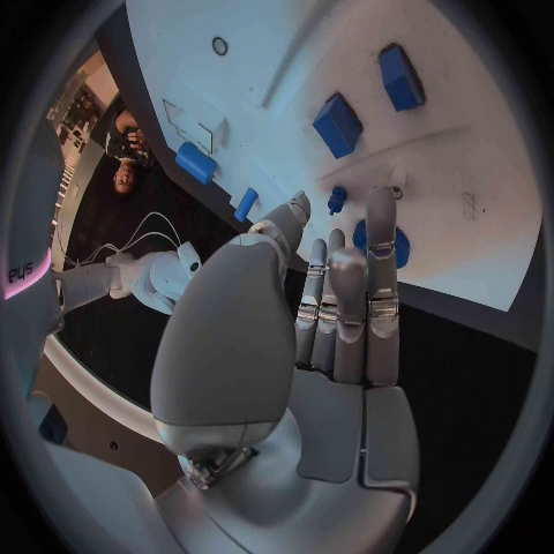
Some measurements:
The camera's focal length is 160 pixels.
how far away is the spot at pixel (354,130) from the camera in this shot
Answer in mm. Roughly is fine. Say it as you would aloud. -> sixty-one millimetres
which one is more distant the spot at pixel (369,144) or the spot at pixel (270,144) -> the spot at pixel (270,144)
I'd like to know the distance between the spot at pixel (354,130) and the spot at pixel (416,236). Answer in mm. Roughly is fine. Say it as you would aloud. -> ninety-one millimetres
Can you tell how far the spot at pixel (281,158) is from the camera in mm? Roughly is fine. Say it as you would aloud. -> one hundred thirty millimetres
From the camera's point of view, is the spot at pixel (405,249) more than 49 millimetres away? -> yep
